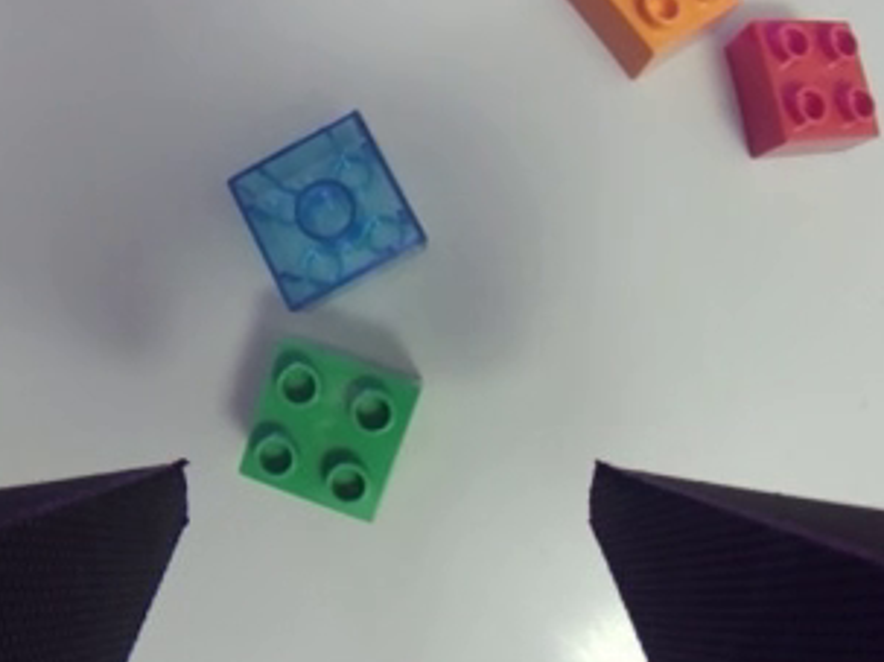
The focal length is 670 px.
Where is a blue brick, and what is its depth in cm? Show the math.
Position in the image: (322, 202)
Edges: (259, 246), (391, 178)
Size in pixels = sqrt((391 - 259)**2 + (246 - 178)**2) = 148 px
True size ~ 3.1 cm
Depth = focal length * true size / size in pixels = 670 * 3.1 / 148 = 14.0 cm
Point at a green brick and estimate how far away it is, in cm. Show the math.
Position in the image: (336, 406)
Edges: (257, 401), (397, 452)
Size in pixels = sqrt((397 - 257)**2 + (452 - 401)**2) = 149 px
True size ~ 3.1 cm
Depth = focal length * true size / size in pixels = 670 * 3.1 / 149 = 13.9 cm
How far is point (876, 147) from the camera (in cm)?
14.8
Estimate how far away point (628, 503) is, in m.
0.089
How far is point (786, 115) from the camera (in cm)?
13.2
